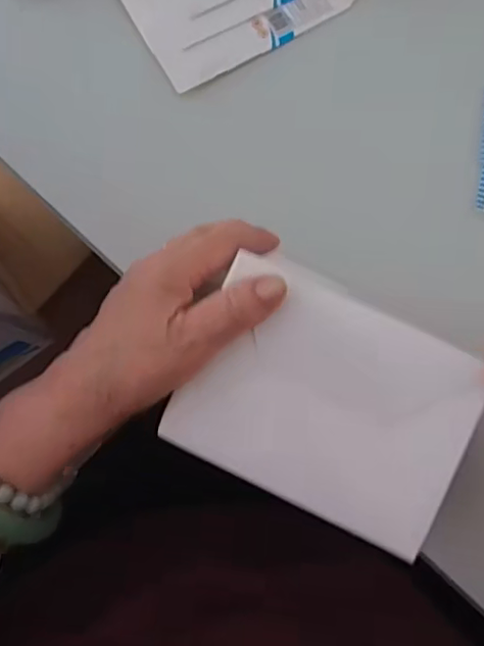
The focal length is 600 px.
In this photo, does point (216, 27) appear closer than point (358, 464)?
No

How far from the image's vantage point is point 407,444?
0.31m

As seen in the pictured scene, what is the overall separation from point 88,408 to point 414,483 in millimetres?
164

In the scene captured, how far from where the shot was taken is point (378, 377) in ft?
1.03

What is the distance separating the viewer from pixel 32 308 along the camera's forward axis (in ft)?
2.08

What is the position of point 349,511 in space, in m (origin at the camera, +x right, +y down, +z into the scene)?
(0.052, 0.093, 0.311)

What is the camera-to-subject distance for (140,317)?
28.8 centimetres

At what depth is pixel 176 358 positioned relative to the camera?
0.28m

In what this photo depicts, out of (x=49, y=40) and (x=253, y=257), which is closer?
(x=253, y=257)

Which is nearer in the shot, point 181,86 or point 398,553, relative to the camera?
point 398,553

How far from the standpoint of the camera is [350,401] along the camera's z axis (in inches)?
12.39

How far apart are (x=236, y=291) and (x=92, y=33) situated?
26.0 centimetres

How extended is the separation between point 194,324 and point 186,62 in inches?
8.79

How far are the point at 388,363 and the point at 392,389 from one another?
13 millimetres

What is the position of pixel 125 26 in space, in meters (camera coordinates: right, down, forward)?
(-0.086, -0.219, 0.423)

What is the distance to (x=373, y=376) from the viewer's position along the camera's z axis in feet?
1.03

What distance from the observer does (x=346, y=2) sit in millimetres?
432

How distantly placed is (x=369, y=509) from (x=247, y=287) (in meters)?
0.13

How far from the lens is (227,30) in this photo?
421 mm

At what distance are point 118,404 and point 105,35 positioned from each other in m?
0.29

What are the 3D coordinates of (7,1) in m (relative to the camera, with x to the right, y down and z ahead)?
(-0.169, -0.232, 0.406)
